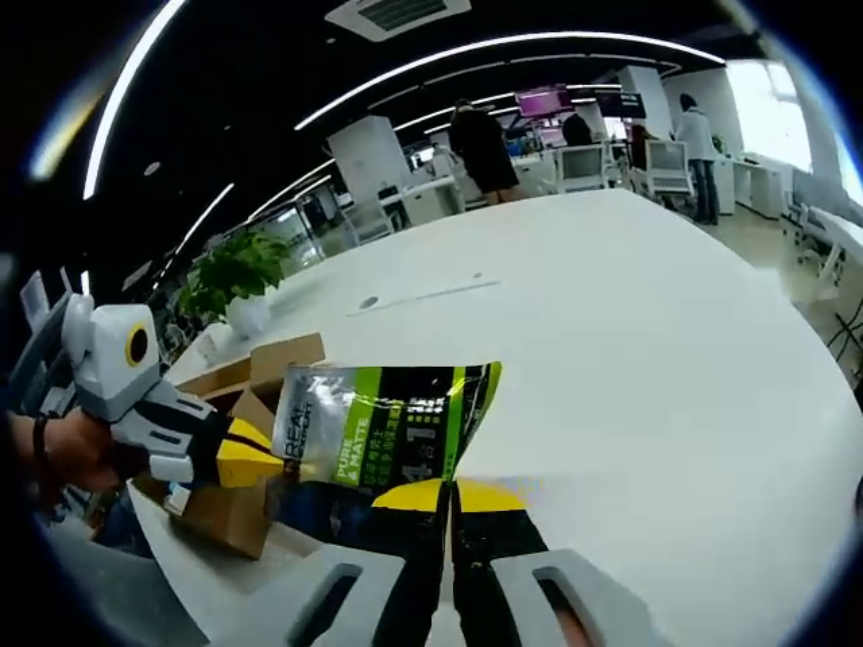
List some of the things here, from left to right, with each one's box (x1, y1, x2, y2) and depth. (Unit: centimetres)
1. brown cardboard box: [135, 333, 325, 559]; 23.8 cm
2. green potted plant: [179, 232, 290, 337]; 57.6 cm
3. white office chair: [343, 199, 395, 245]; 307.7 cm
4. white office chair: [553, 144, 608, 194]; 177.4 cm

